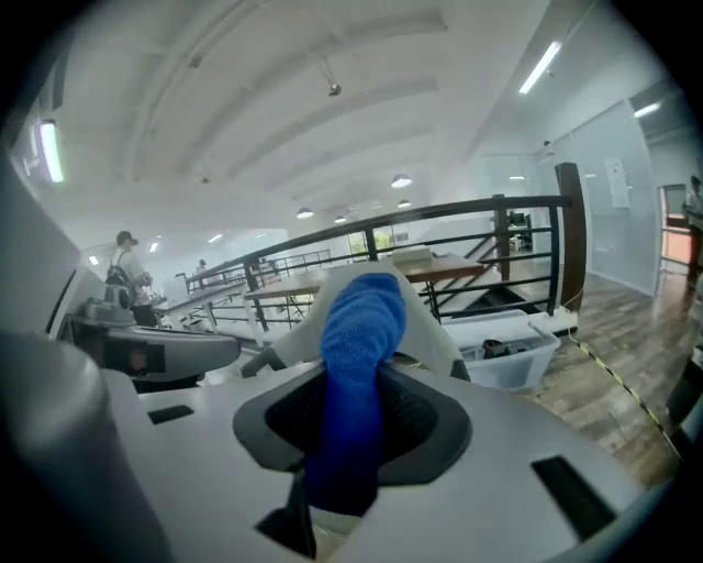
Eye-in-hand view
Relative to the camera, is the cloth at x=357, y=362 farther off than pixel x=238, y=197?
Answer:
No
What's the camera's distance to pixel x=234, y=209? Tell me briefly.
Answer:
The distance from the camera to pixel x=234, y=209 is 397.0 centimeters.
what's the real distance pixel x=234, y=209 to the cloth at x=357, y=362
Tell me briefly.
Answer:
Straight-line distance, pixel x=234, y=209 to the cloth at x=357, y=362: 557.2 centimeters.
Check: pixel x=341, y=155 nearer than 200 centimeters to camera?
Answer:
No
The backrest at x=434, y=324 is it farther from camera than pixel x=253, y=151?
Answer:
No
